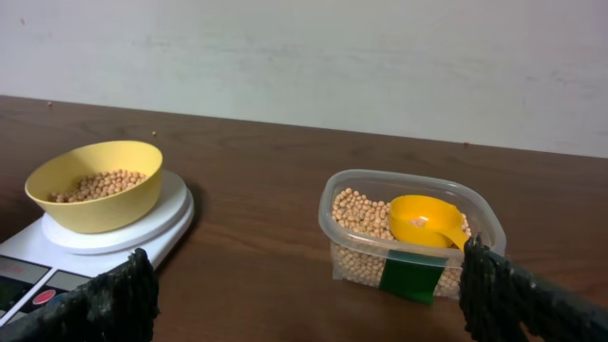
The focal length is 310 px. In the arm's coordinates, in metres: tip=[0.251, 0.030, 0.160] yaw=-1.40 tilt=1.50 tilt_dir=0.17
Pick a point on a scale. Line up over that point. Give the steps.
Scale: pixel (53, 256)
Where the gripper would land: below the image
Offset right in the image ≈ -0.231 m
Offset up in the image ≈ 0.147 m
Image right, in the arm's axes = (cos(yaw), sin(yaw)) = (cos(-1.40), sin(-1.40)) = (0.170, -0.985)
Image up, in the arm's axes = (-sin(yaw), cos(yaw)) = (0.985, 0.170)
Move = offset right · image right + offset up · image up = -0.231 · (0.170, -0.985) + 0.147 · (0.985, 0.170) = (0.106, 0.253) m
New position = tip + move = (0.251, 0.030) + (0.106, 0.253) = (0.357, 0.283) m
Distance to move = √(0.106² + 0.253²) = 0.274 m
Lined up before moving (within 0.02 m)? 0.274 ≥ 0.02, so no
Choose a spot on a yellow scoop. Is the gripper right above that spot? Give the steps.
Yellow scoop: pixel (425, 222)
Where the gripper would land: below the image
Offset right in the image ≈ 0.121 m
Offset up in the image ≈ 0.168 m
Image right, in the arm's axes = (cos(yaw), sin(yaw)) = (cos(-1.40), sin(-1.40)) = (0.170, -0.985)
Image up, in the arm's axes = (-sin(yaw), cos(yaw)) = (0.985, 0.170)
Move = offset right · image right + offset up · image up = 0.121 · (0.170, -0.985) + 0.168 · (0.985, 0.170) = (0.186, -0.091) m
New position = tip + move = (0.251, 0.030) + (0.186, -0.091) = (0.437, -0.061) m
Distance to move = √(0.186² + (-0.091)²) = 0.207 m
Lined up (within 0.02 m)? 0.207 ≥ 0.02, so no
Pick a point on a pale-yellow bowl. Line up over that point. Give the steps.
Pale-yellow bowl: pixel (98, 215)
Where the gripper would land: below the image
Offset right in the image ≈ -0.177 m
Offset up in the image ≈ 0.150 m
Image right, in the arm's axes = (cos(yaw), sin(yaw)) = (cos(-1.40), sin(-1.40)) = (0.170, -0.985)
Image up, in the arm's axes = (-sin(yaw), cos(yaw)) = (0.985, 0.170)
Move = offset right · image right + offset up · image up = -0.177 · (0.170, -0.985) + 0.150 · (0.985, 0.170) = (0.118, 0.200) m
New position = tip + move = (0.251, 0.030) + (0.118, 0.200) = (0.369, 0.230) m
Distance to move = √(0.118² + 0.200²) = 0.232 m
Lined up before moving (within 0.02 m)? 0.232 ≥ 0.02, so no
